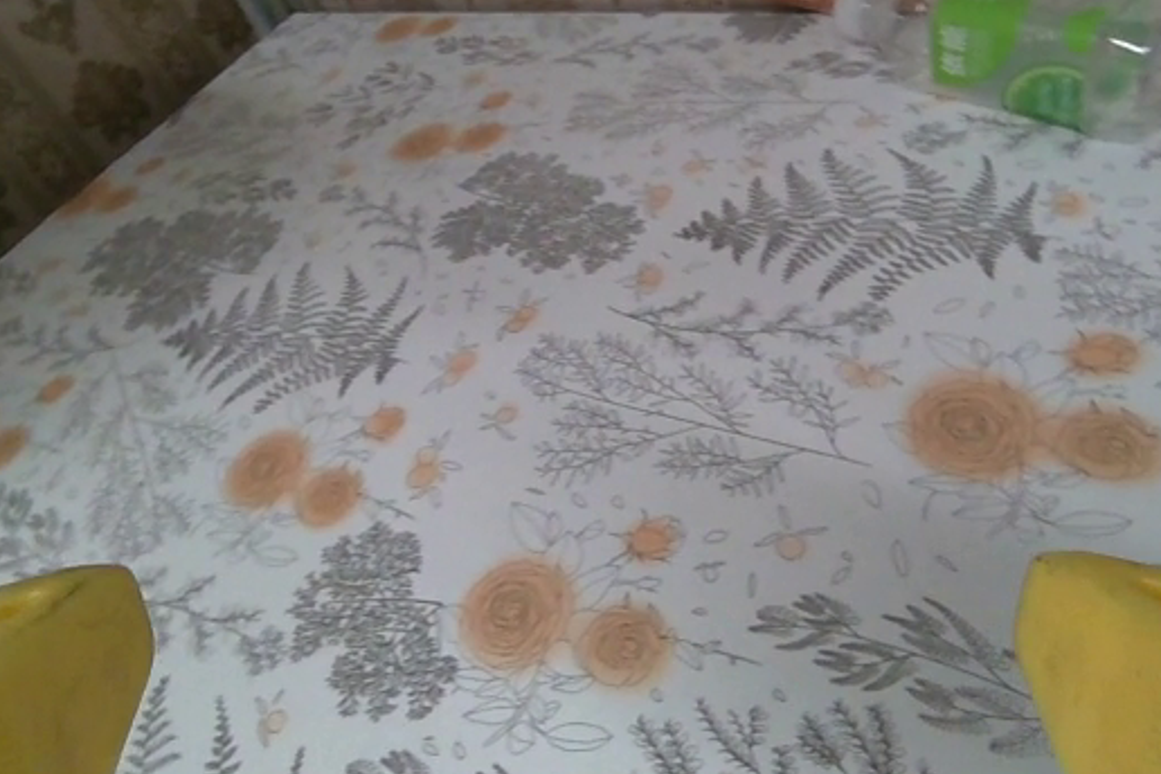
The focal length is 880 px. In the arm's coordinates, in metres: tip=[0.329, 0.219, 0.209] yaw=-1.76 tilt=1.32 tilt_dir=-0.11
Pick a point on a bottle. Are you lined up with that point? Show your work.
Bottle: at (1087, 52)
Going straight down, the gripper lands: below the image
Offset right in the image ≈ 0.184 m
Offset up in the image ≈ 0.282 m
Image right, in the arm's axes = (cos(yaw), sin(yaw)) = (cos(-1.76), sin(-1.76)) = (-0.188, -0.982)
Image up, in the arm's axes = (-sin(yaw), cos(yaw)) = (0.982, -0.188)
Move = offset right × image right + offset up × image up = 0.184 × (-0.188, -0.982) + 0.282 × (0.982, -0.188) = (0.242, -0.234) m
Goal = tip + move = (0.329, 0.219) + (0.242, -0.234) = (0.571, -0.015) m
Distance to move = √(0.242² + (-0.234)²) = 0.337 m
Lined up (within 0.02 m)? 0.337 ≥ 0.02, so no
